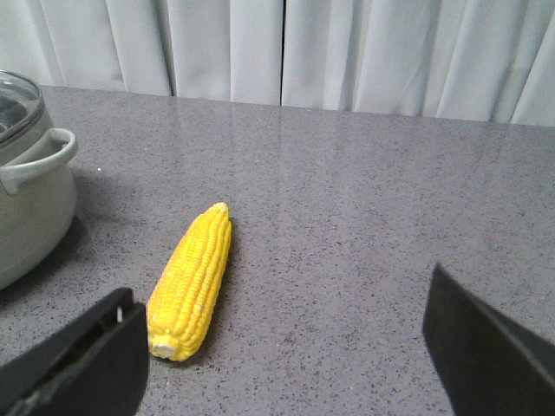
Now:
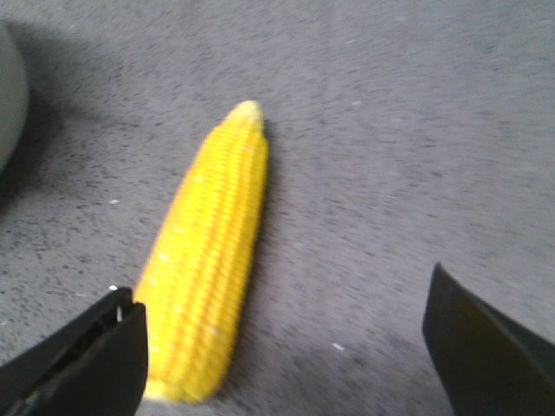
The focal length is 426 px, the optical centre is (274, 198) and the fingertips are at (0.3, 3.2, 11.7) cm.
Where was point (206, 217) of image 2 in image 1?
[195, 253]
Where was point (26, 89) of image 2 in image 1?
[75, 200]
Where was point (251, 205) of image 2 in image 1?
[222, 252]
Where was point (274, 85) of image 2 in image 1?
[237, 198]
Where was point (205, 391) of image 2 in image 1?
[193, 344]
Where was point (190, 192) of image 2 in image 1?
[184, 243]
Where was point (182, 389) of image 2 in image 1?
[179, 340]
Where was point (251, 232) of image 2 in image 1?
[221, 266]
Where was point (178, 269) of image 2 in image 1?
[178, 277]
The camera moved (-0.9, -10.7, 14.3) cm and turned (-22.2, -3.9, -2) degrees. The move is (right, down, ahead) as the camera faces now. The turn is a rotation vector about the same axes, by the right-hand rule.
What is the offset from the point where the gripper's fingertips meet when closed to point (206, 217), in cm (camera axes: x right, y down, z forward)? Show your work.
Match in image 1: (195, 253)
Lens distortion: small
Without the rotation = (195, 253) rotated by (22.2, 3.9, 2) degrees = (224, 83)
Shift in y = 83 − 217 = -134 px
Pixels from centre = 83 − 198 = -115 px
Depth = (focal length × move down − pixels from centre × move ahead) / shift = (426 × (-10.7) − (-115) × 14.3) / (-134) = (-4558.2 − (-1644.5)) / (-134) = -2913.7 / (-134) = 21.7 cm
Right of the camera = (x − centre x) × depth / focal length = (206 − 274) × 21.7 / 426 = -3.5 cm
Down from the camera = (y − centre y) × depth / focal length = (217 − 198) × 21.7 / 426 = 1.0 cm
Offset = (right, down, depth) − fingertips = (-3.5, 1.0, 21.7) − (0.3, 3.2, 11.7) = (-3.8, -2.2, 10.0) cm
Between the fingers? no
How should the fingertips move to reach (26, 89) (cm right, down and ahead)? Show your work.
Match in image 1: (75, 200)
Lens distortion: small
Without the rotation = (75, 200) rotated by (22.2, 3.9, 2) degrees = (98, 22)
Shift in x = 98 − 26 = 72 px
Pixels from centre = 98 − 274 = -176 px
Depth = (focal length × move right − pixels from centre × move ahead) / shift = (426 × (-0.9) − (-176) × 14.3) / 72 = (-383.4 − (-2516.8)) / 72 = 2133.4 / 72 = 29.6 cm
Right of the camera ≈ -17.0 cm
Down from the camera ≈ -7.5 cm
Offset = (right, down, depth) − fingertips = (-17.0, -7.5, 29.6) − (0.3, 3.2, 11.7) = (-17.3, -10.7, 17.9) cm
Between the fingers? no
